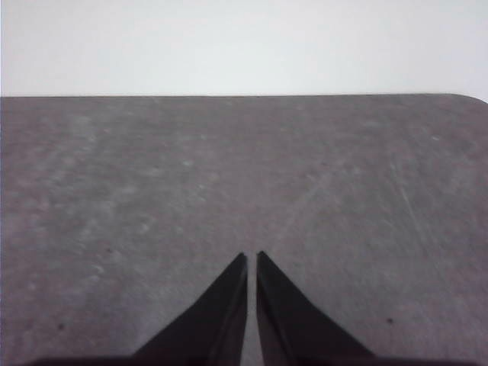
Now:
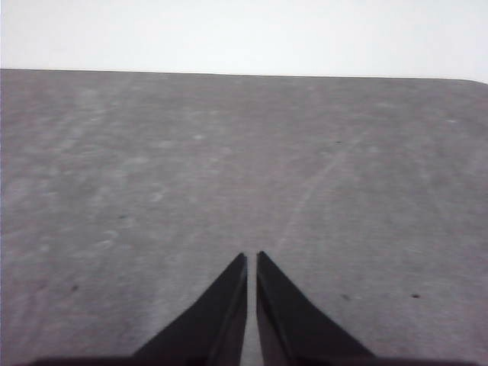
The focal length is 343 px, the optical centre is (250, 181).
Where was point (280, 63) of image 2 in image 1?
[268, 84]
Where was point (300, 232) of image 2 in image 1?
[281, 260]
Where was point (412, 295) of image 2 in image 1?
[387, 320]
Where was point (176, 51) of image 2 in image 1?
[167, 76]
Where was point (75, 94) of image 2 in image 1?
[69, 122]
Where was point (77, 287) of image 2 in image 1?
[63, 325]
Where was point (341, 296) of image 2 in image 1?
hidden
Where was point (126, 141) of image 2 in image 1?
[117, 170]
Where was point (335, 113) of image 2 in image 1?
[321, 133]
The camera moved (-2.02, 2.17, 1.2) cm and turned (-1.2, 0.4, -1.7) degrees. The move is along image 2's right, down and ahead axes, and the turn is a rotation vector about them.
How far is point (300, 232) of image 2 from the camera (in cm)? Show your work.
In image 1: (281, 260)
Lens distortion: small
Without the rotation = (281, 260) rotated by (1.2, -0.4, 1.7) degrees = (276, 253)
Parallax in x = 276 - 300 = -24 px
Pixels from centre = 276 - 250 = 26 px
Depth = (focal length * move right - pixels from centre * move ahead) / parallax = (343 * (-2.02) - 26 * 1.2) / (-24) = (-692.86 - 31.2) / (-24) = -724.06 / (-24) = 30.2 cm
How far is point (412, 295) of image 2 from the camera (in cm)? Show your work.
In image 1: (387, 320)
Lens distortion: small
Without the rotation = (387, 320) rotated by (1.2, -0.4, 1.7) degrees = (379, 315)
Parallax in x = 379 - 412 = -33 px
Pixels from centre = 379 - 250 = 129 px
Depth = (focal length * move right - pixels from centre * move ahead) / parallax = (343 * (-2.02) - 129 * 1.2) / (-33) = (-692.86 - 154.8) / (-33) = -847.66 / (-33) = 25.7 cm
